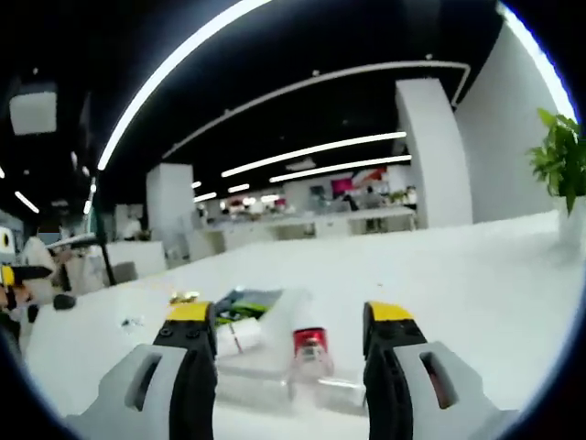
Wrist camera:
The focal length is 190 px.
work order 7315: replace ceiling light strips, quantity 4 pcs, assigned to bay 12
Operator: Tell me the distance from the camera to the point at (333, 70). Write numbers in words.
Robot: one hundred ninety-nine centimetres
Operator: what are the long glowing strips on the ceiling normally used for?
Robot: lighting up the room
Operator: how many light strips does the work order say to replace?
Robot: the work order says to replace 4 pcs.
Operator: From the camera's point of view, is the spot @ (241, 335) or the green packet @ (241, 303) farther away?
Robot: the green packet
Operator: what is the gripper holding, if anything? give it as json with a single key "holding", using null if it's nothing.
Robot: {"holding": null}
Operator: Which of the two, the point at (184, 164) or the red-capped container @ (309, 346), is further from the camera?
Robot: the point at (184, 164)
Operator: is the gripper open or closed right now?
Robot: the gripper is open, with a wide gap between its two fingers.
